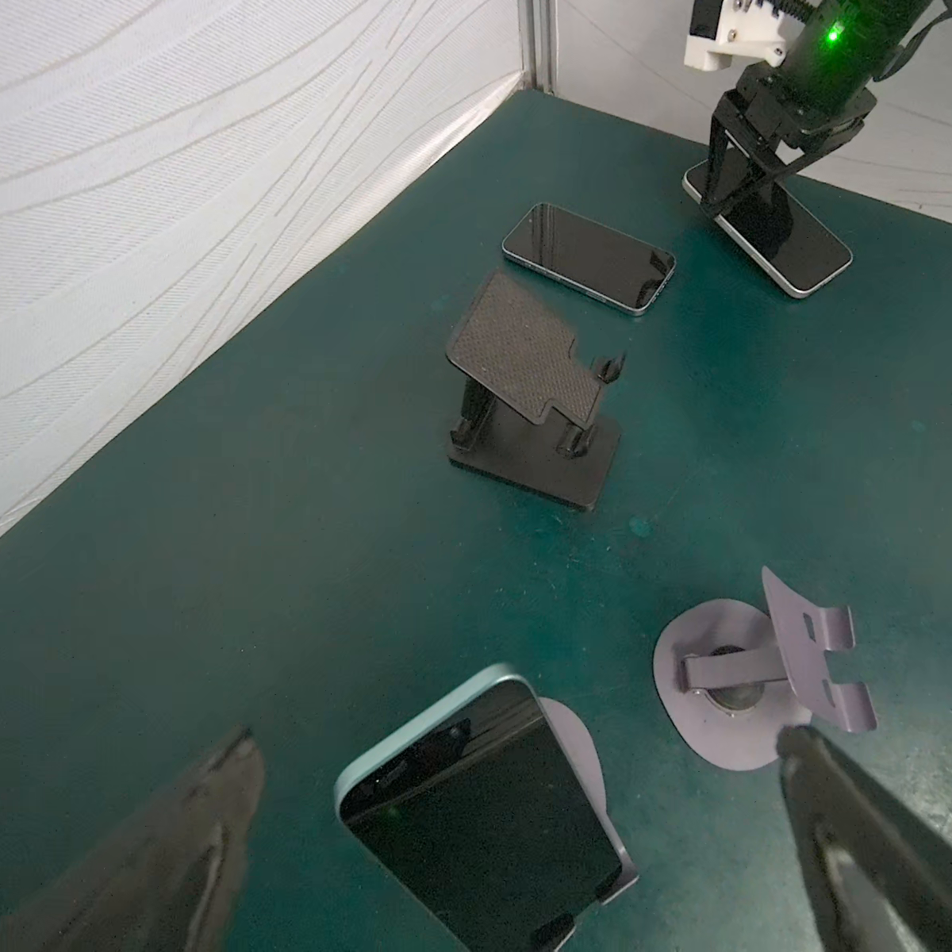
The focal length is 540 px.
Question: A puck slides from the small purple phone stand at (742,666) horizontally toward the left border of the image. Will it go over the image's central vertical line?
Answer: yes

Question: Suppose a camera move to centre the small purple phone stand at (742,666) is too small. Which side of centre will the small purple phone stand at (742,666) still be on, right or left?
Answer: right

